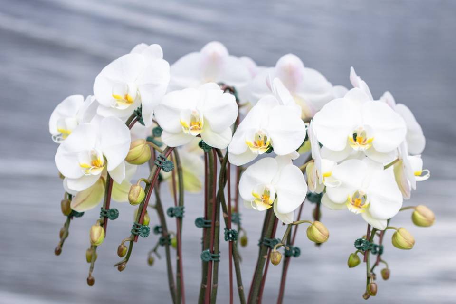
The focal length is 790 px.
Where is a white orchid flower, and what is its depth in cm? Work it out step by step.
Pixel: (359, 128)
Opposite edges: (313, 121), (404, 134)
Apparent span = √((404 - 313)² + (134 - 121)²) = 92 px
Real span ≈ 9.7 cm
Depth = focal length · real span / apparent span = 790 · 9.7 / 92 = 83.3 cm
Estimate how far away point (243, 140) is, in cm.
80.7
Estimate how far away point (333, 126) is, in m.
0.830
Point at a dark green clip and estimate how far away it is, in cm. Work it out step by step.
Pixel: (368, 246)
Opposite edges: (355, 242), (383, 251)
Apparent span = √((383 - 355)² + (251 - 242)²) = 29 px
Real span ≈ 3.1 cm
Depth = focal length · real span / apparent span = 790 · 3.1 / 29 = 84.4 cm
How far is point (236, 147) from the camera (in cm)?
80.6
